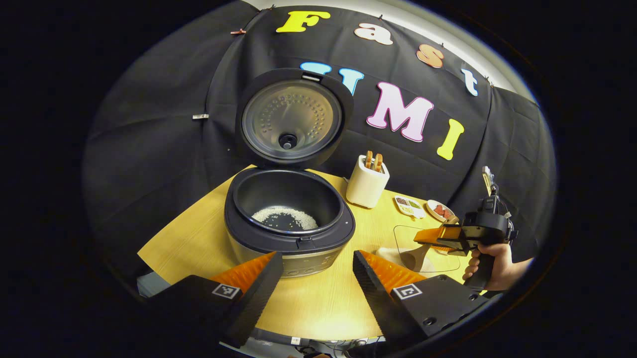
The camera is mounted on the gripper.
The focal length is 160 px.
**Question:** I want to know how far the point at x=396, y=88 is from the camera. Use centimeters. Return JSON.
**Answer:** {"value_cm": 62.1}

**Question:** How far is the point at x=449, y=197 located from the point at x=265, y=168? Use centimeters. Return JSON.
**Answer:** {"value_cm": 121.3}

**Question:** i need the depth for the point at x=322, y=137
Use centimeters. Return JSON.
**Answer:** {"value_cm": 35.6}

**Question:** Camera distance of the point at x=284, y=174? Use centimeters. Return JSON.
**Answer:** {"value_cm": 37.4}

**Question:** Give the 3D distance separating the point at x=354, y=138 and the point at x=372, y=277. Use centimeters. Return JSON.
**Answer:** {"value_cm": 75.7}

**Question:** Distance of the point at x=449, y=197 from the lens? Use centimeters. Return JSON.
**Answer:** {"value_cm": 87.0}

